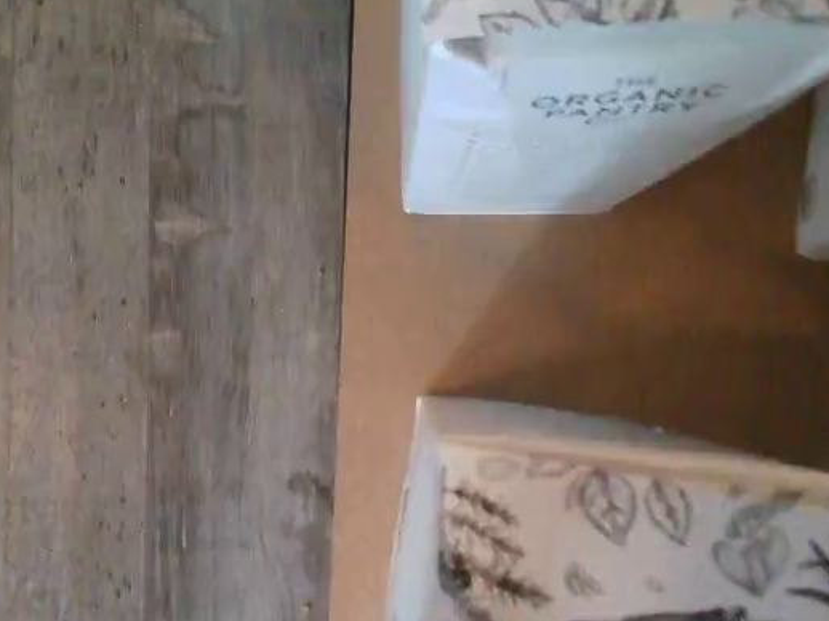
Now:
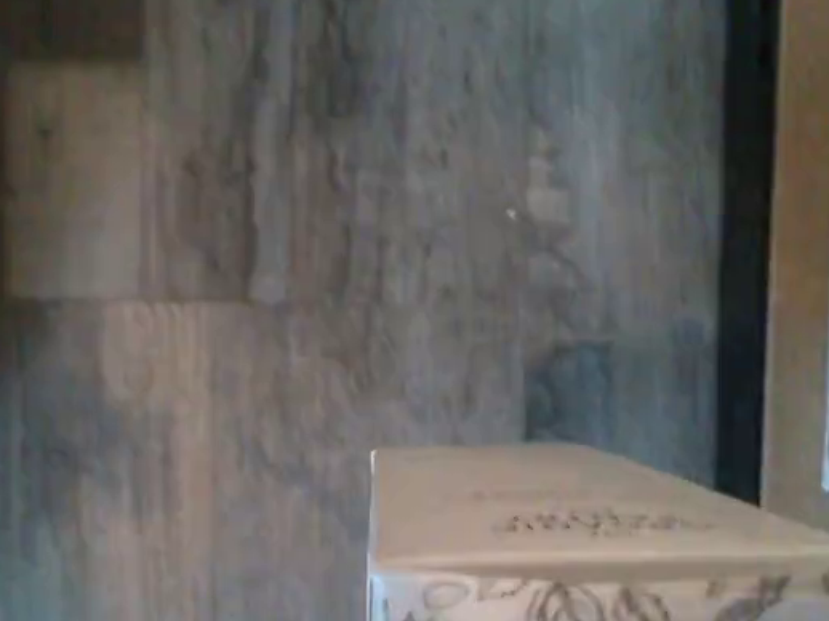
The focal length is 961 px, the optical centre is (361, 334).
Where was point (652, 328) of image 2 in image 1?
[289, 89]
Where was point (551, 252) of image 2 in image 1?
[178, 1]
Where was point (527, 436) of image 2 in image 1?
[154, 209]
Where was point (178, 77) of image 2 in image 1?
out of view
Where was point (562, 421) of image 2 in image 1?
[192, 192]
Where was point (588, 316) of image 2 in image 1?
[220, 74]
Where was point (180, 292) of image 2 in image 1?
out of view
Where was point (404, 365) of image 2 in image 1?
[14, 129]
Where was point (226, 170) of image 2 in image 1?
out of view
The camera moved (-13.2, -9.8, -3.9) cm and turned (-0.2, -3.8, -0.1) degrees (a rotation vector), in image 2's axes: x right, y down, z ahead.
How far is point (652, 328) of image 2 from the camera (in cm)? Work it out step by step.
In image 1: (289, 89)
Lens distortion: small
Corrected for the turn = (289, 89) rotated by (0.2, 3.8, 0.1) degrees = (353, 86)
Disparity in x = 353 − 652 = -299 px
Pixels from centre = 353 − 361 = -8 px
Depth = (focal length × move right − pixels from centre × move ahead) ÷ disparity = (961 × (-13.2) − (-8) × (-3.9)) ÷ (-299) = (-12685.2 − 31.2) ÷ (-299) = -12716.4 ÷ (-299) = 42.5 cm
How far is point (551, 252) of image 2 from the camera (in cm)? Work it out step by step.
In image 1: (178, 1)
Lens distortion: small
Corrected for the turn = (178, 1) rotated by (0.2, 3.8, 0.1) degrees = (244, 0)
Disparity in x = 244 − 551 = -307 px
Pixels from centre = 244 − 361 = -117 px
Depth = (focal length × move right − pixels from centre × move ahead) ÷ disparity = (961 × (-13.2) − (-117) × (-3.9)) ÷ (-307) = (-12685.2 − 456.3) ÷ (-307) = -13141.5 ÷ (-307) = 42.8 cm
